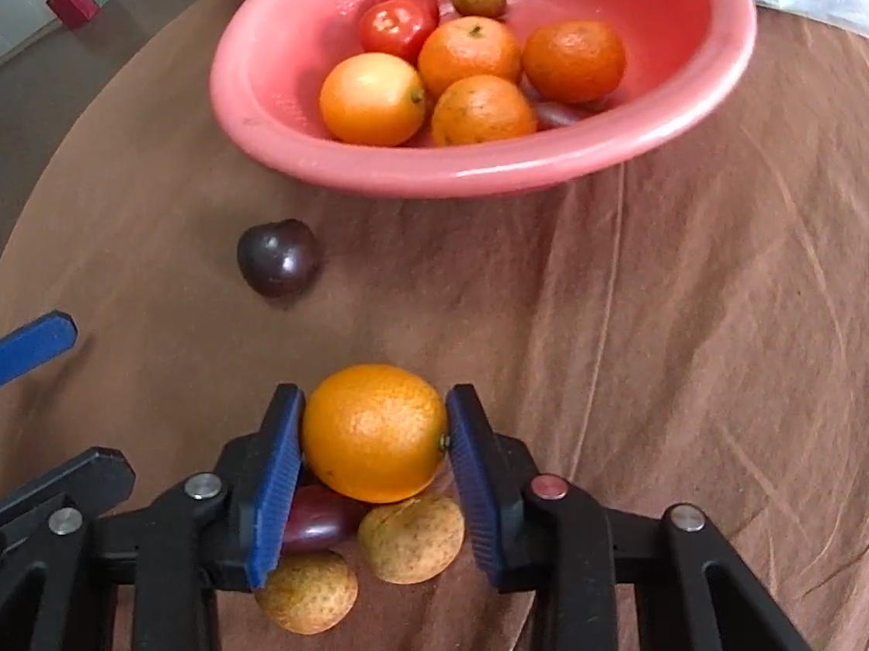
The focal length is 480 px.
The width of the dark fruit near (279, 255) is 2.9 centimetres.
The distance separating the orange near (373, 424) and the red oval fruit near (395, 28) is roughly 14.7 centimetres.
